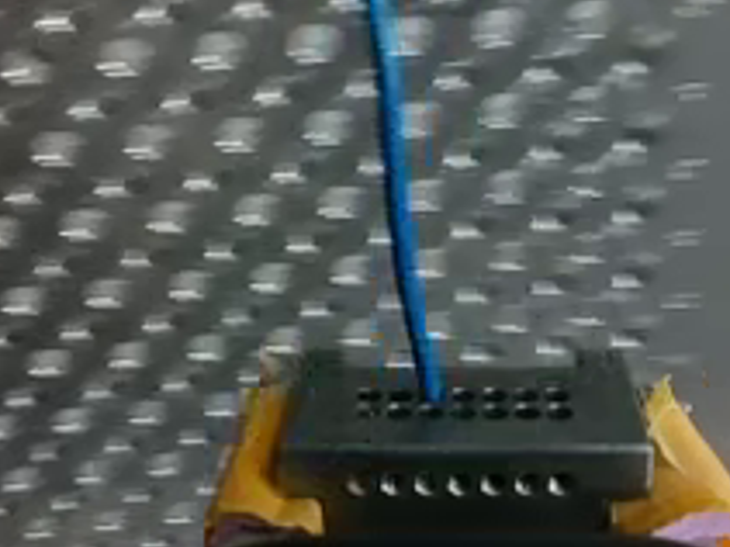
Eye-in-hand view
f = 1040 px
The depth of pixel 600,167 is 24.1 cm.
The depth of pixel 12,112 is 23.2 cm.
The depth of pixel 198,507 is 30.4 cm.
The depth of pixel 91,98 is 23.0 cm.
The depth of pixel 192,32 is 22.1 cm.
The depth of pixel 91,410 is 28.2 cm.
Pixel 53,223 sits 24.8 cm from the camera.
